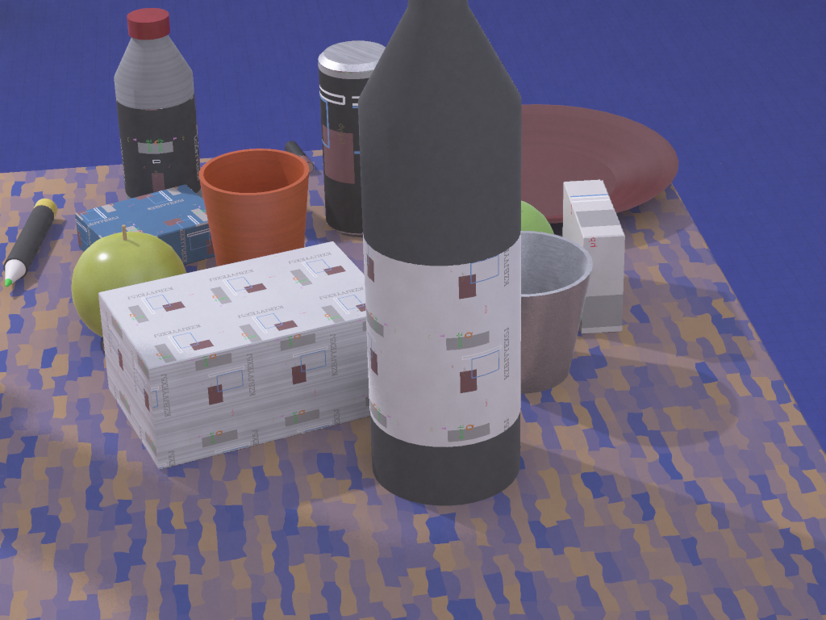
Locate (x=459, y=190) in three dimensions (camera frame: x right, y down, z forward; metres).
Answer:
(0.024, -0.063, 1.057)

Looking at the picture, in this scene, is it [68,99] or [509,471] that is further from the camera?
[68,99]

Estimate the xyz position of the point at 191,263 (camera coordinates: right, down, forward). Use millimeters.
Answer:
(-157, -33, 1425)

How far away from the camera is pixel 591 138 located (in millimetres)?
1575

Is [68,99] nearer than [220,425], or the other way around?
[220,425]

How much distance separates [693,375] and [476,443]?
0.658ft

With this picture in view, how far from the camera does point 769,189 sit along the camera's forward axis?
361.9 cm

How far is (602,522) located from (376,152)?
0.819 feet

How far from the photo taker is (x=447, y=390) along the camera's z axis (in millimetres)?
1114

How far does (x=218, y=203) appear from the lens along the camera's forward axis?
1.302 m

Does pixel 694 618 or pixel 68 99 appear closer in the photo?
pixel 694 618

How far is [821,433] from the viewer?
2.900m

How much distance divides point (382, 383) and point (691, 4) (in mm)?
3466

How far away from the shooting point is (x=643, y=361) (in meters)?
1.290

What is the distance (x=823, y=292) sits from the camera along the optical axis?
327.2cm

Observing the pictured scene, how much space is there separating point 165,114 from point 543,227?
30.0 cm

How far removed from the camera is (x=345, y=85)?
1.395 m
